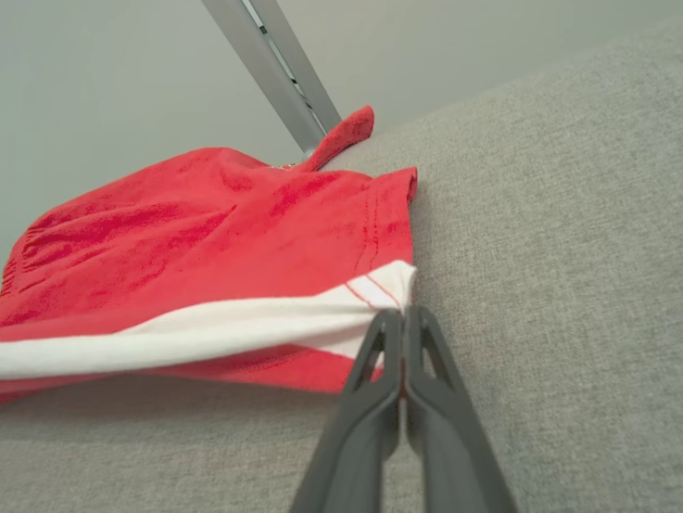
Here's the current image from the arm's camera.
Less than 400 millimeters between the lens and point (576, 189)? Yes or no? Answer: Yes.
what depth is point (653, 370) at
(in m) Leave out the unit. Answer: 0.110
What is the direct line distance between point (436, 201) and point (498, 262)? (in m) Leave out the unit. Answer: 0.054
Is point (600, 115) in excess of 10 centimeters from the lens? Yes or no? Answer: Yes.
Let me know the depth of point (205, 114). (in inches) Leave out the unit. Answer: 25.4
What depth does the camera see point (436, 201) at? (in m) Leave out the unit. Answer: 0.206
